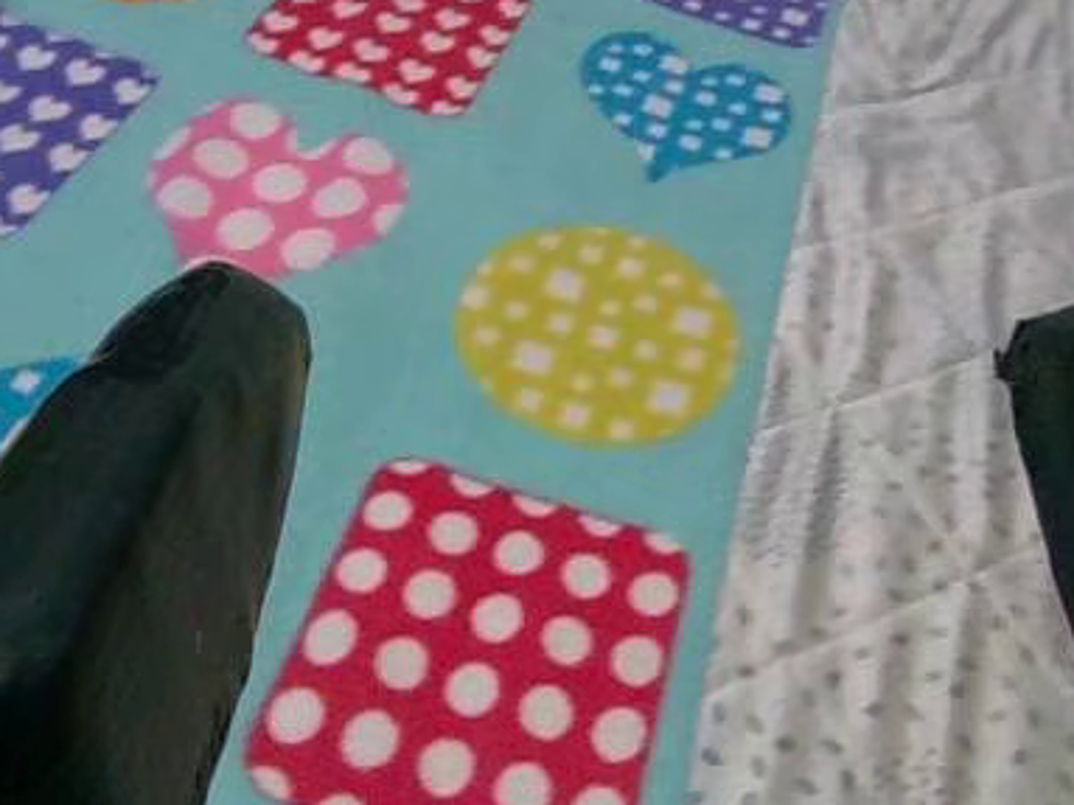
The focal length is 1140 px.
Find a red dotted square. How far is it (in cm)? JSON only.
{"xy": [464, 702], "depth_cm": 40.9}
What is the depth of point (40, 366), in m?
0.473
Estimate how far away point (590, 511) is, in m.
0.472
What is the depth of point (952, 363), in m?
0.567
